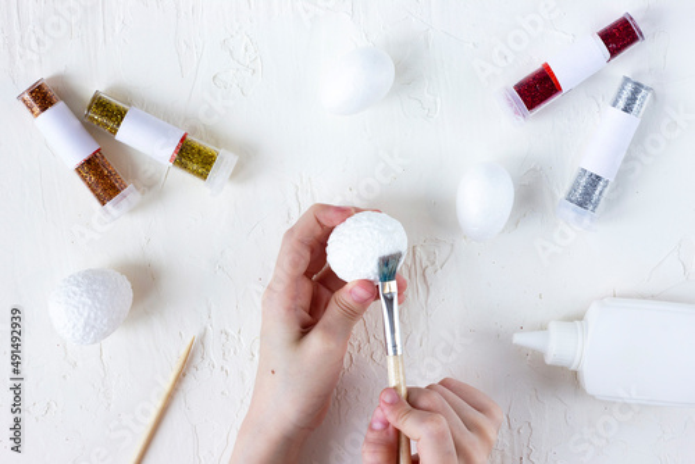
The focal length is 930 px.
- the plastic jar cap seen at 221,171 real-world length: 1 in
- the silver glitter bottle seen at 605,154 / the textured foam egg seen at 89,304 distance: 10 in
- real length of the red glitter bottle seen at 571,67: 3 in
